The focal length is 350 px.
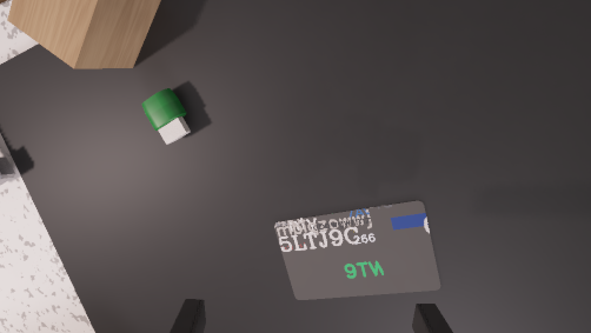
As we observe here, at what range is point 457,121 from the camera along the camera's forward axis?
6.95 inches

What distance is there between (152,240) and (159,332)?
0.251ft

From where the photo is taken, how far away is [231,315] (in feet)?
0.80

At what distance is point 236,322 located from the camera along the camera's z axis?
9.56 inches

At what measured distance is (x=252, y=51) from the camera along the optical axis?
19.0 cm

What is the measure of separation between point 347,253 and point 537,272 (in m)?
0.10

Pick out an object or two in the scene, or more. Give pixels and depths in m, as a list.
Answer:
- block (81,8): 0.158 m
- plug (166,115): 0.197 m
- card (359,252): 0.206 m

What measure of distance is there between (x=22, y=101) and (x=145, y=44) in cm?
10.9

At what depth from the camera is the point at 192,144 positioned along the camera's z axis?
214mm

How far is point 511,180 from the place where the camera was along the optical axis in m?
0.18

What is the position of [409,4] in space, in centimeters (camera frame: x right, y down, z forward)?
(5.3, -7.6, 16.7)

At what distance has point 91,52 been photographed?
0.17m

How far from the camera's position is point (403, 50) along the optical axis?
173 mm

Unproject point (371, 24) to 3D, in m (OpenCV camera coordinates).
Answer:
(0.037, -0.070, 0.173)

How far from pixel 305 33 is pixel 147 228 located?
16.5cm
